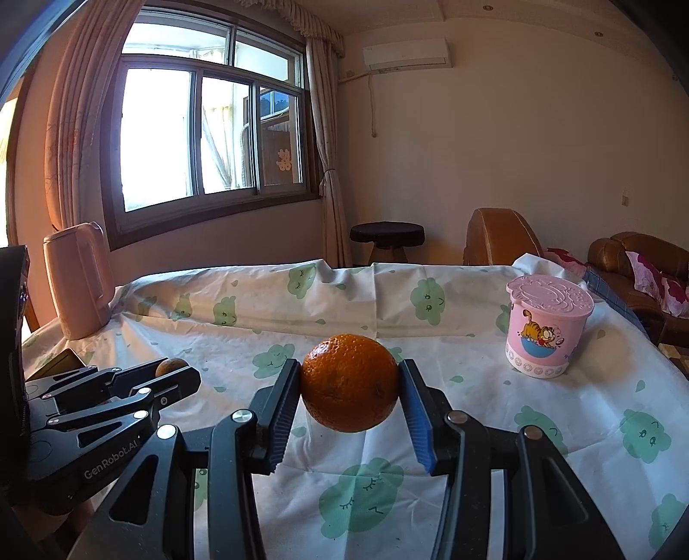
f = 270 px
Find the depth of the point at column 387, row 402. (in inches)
About 4.1 in.

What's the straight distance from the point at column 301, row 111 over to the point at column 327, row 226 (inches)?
Around 44.1 in, point to point.

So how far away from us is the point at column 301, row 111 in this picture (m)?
It's about 1.897 m away.

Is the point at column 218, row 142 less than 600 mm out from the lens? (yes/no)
No

